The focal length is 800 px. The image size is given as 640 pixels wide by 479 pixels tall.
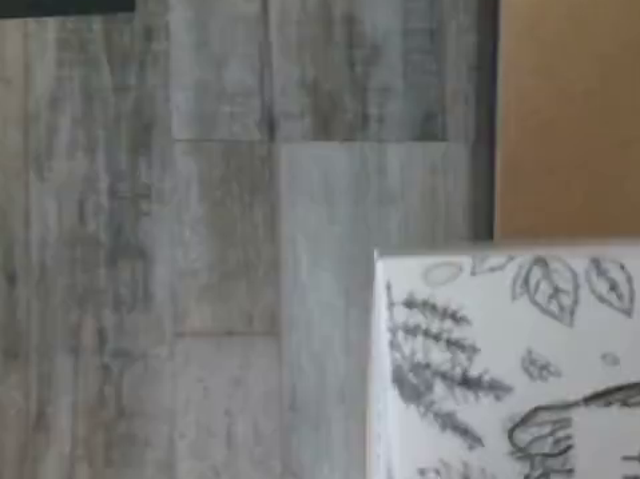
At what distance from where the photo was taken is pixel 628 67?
30.8 cm

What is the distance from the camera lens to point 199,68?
1.310ft

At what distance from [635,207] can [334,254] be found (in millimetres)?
146

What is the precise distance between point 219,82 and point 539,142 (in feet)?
0.538

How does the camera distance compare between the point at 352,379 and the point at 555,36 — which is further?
the point at 352,379

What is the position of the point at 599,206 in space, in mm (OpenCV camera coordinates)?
(110, -13, 312)

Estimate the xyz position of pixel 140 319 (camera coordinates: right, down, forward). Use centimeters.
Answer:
(-8.9, 4.0, 40.6)

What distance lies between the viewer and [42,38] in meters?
0.407

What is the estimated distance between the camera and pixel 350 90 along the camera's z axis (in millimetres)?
394

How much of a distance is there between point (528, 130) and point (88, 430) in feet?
0.851

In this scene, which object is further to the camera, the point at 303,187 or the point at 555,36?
the point at 303,187

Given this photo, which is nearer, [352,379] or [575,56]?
[575,56]

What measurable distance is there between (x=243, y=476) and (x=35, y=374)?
0.381ft

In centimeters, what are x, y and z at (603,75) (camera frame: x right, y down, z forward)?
(11.0, -6.4, 31.0)

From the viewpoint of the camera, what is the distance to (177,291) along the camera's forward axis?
40.4 cm

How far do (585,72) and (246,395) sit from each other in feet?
0.722

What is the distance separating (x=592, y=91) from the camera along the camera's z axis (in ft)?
1.019

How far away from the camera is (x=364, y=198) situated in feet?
1.296

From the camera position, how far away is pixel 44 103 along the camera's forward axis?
0.408 meters

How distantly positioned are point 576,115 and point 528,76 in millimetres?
24

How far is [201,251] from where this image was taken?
402 millimetres
